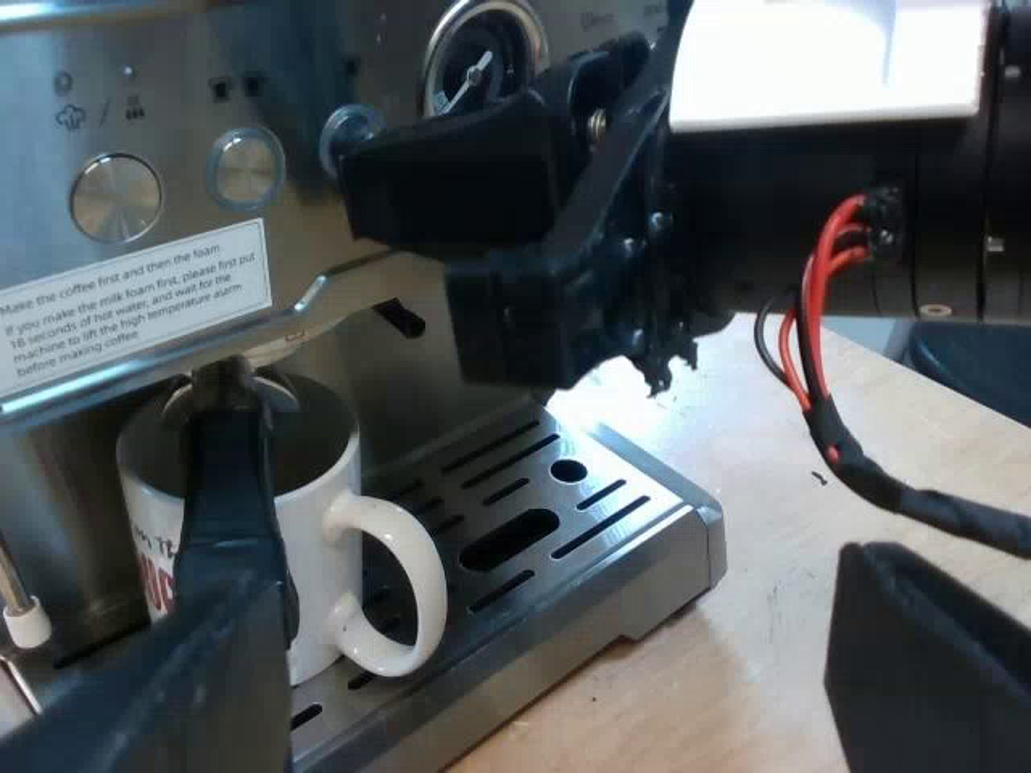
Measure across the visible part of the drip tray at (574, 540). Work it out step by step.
Real span ≈ 12.8 cm
Edge pixels: (398, 471), (543, 691)
Span in the image = √((543 - 398)² + (691 - 471)²) = 263 px
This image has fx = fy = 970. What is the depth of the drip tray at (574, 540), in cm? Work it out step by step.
Depth = focal length · real span / span in the image = 970 · 12.8 / 263 = 47.2 cm
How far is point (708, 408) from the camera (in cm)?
64.7
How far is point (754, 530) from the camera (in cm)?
55.3
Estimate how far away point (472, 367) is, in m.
0.15
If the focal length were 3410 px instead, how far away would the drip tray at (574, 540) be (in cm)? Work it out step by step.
Depth = focal length · real span / span in the image = 3410 · 12.8 / 263 = 166.0 cm
